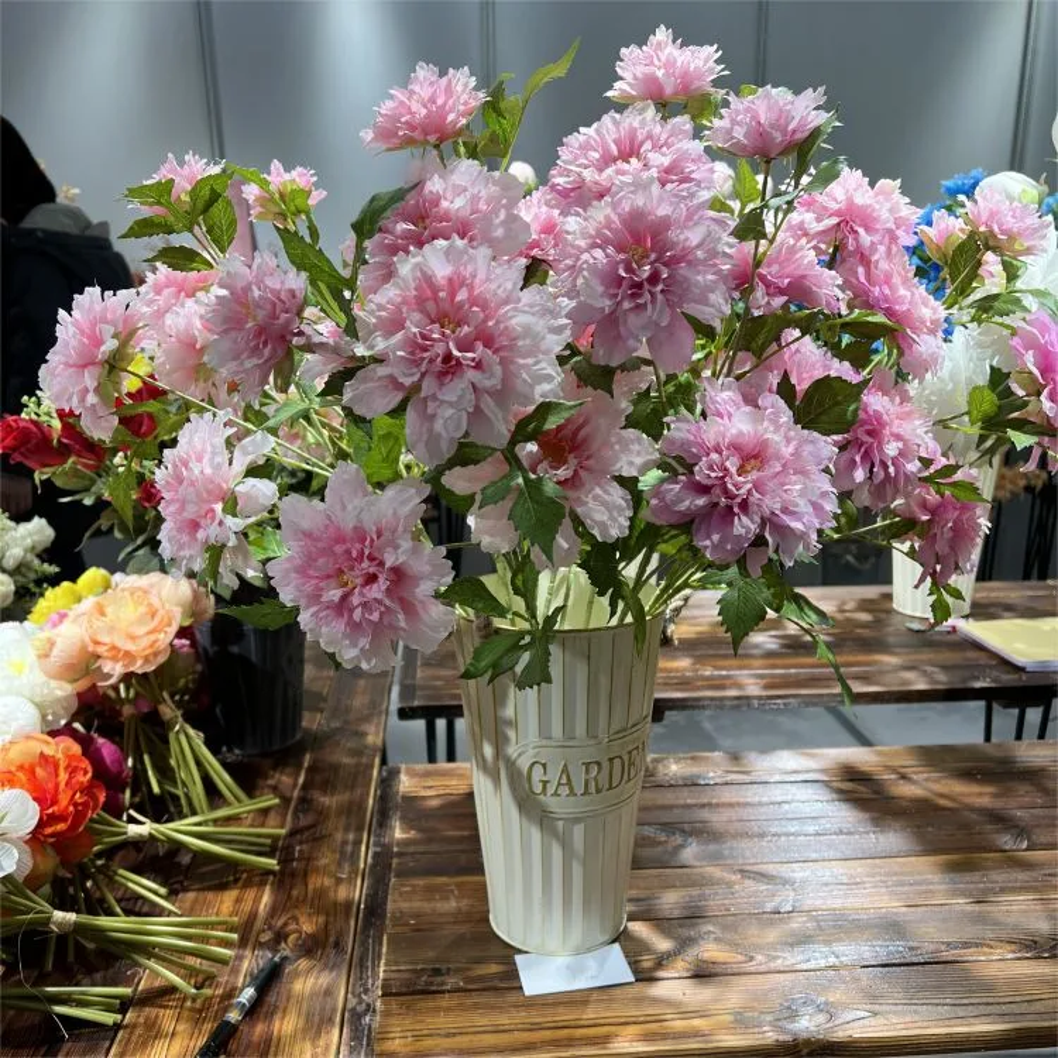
the white metal bucket vase at (560, 779) camera range: 110.0 centimeters.
3D dist the white metal bucket vase at (560, 779) to the orange rose at (127, 631): 44.2 centimeters.
true distance the white paper on table at (573, 971) to the pink peony flower at (459, 347): 54.4 centimeters.
more distant: the orange rose at (127, 631) or the pink peony flower at (459, 347): The orange rose.
depth offset the white paper on table at (573, 971) relative to the spot at pixel (641, 289): 26.2 centimeters.
the bundle of stems at (199, 834) distance from lens: 131.0 centimeters.
the spot at pixel (701, 512) depth from viewpoint: 90.6 centimeters.
camera range to the spot at pixel (512, 807): 112.3 centimeters.
